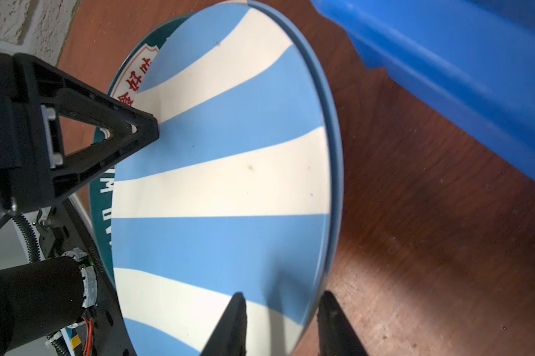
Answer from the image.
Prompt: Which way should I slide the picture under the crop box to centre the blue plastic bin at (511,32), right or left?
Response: Left

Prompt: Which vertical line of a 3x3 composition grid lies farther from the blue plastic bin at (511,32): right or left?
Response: Left

